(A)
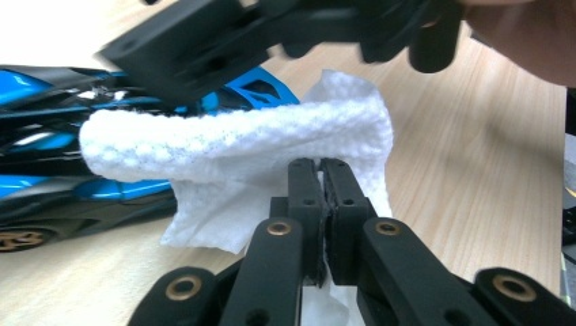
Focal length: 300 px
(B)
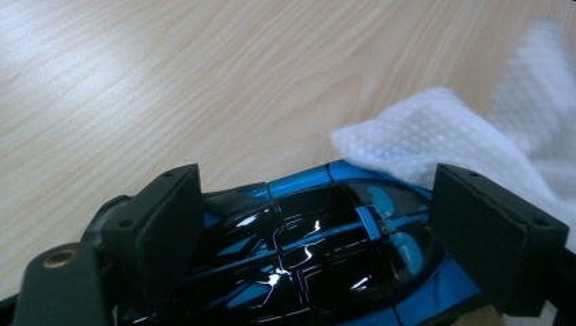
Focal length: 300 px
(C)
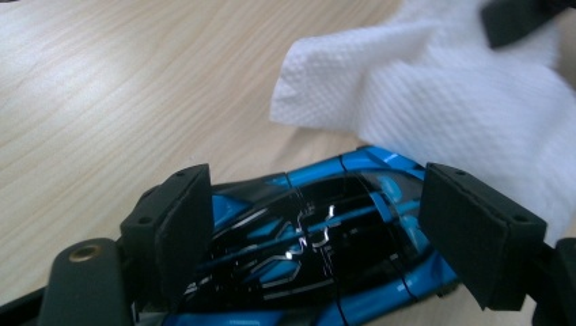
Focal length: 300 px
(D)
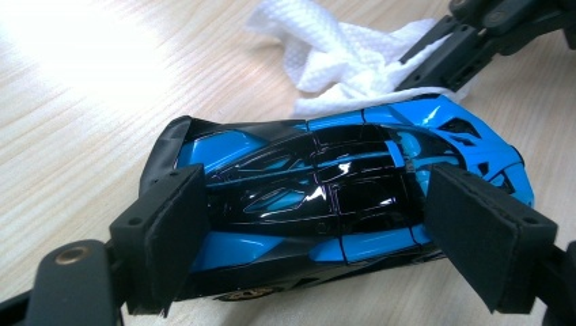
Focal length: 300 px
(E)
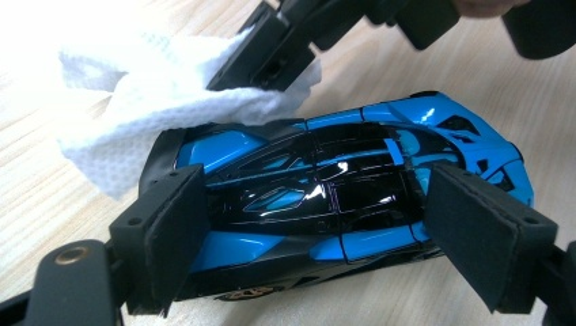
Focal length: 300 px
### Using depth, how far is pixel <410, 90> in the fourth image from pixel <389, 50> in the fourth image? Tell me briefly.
48 millimetres

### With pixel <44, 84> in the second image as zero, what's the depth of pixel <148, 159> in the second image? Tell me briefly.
Approximately -26 millimetres.

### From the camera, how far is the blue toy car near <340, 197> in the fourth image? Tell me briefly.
Approximately 95 millimetres.

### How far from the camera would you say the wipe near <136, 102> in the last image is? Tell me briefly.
Maybe 106 millimetres.

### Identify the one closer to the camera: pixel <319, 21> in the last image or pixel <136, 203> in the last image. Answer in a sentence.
It looks like pixel <136, 203> in the last image is nearer.

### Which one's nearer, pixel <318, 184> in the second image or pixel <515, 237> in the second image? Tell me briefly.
The closer one is pixel <515, 237> in the second image.

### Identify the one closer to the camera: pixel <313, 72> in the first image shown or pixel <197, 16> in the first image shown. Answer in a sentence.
The nearer one is pixel <197, 16> in the first image shown.

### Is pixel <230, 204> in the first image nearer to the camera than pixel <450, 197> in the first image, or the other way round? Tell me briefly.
I'd say pixel <230, 204> in the first image.

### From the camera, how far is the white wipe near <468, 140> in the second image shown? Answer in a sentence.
The camera is 107 millimetres from the white wipe near <468, 140> in the second image shown.

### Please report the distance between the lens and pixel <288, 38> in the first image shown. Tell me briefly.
It's roughly 72 millimetres from the lens.

